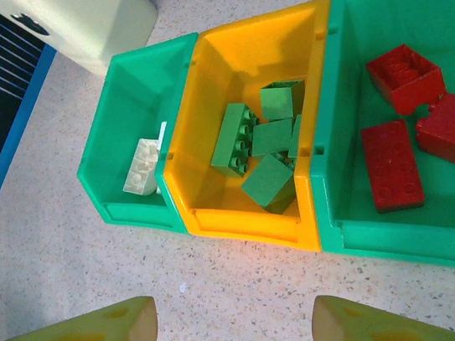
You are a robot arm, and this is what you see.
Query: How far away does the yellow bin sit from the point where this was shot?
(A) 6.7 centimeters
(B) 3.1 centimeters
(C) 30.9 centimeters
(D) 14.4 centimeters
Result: C
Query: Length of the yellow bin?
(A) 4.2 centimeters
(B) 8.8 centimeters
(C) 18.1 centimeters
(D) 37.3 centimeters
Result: C
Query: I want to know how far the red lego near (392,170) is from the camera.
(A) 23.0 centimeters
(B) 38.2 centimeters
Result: A
